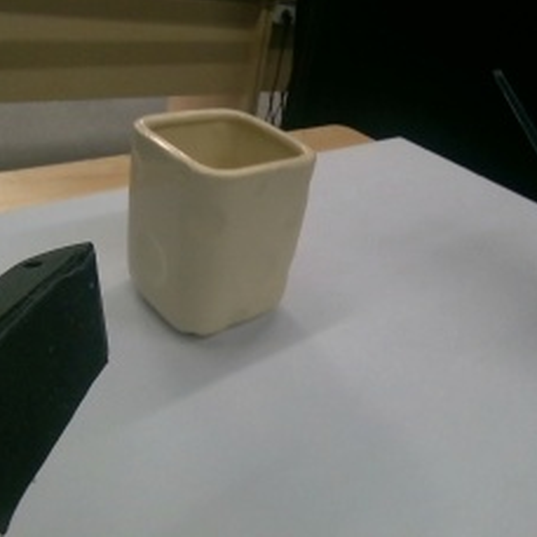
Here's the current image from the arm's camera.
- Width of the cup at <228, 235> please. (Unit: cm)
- 9.5 centimeters
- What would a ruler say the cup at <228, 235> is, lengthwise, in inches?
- 5.4 inches
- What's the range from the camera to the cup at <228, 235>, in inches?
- 10.1 inches
